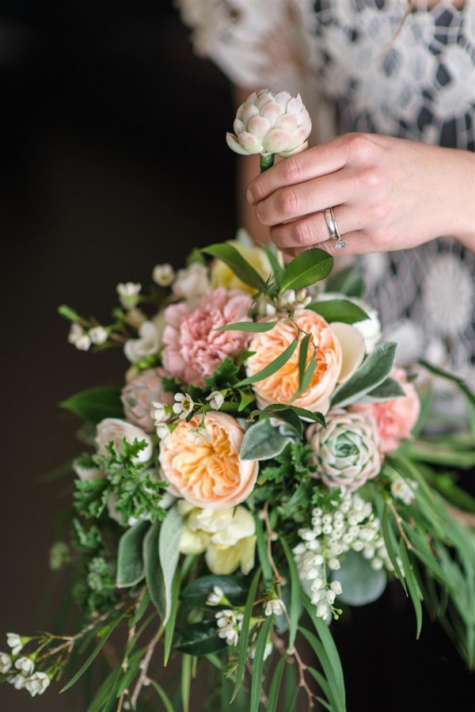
> Depth of the pink carnation at column 203, row 336 from the viewer?
47.3cm.
> Estimate the camera's range to the white berry cluster at column 336, row 544.
46.8cm.
> What's the as-the-crow-flies distance from the pink carnation at column 203, row 336 to the white berry cluster at column 336, row 544?
13.2cm.
> In terms of distance from the camera, does the spot at pixel column 145, row 536 exceed the spot at pixel column 461, row 5? Reply YES or NO.
NO.
> What depth does the camera see the spot at pixel column 341, row 501 at?
47.9cm.
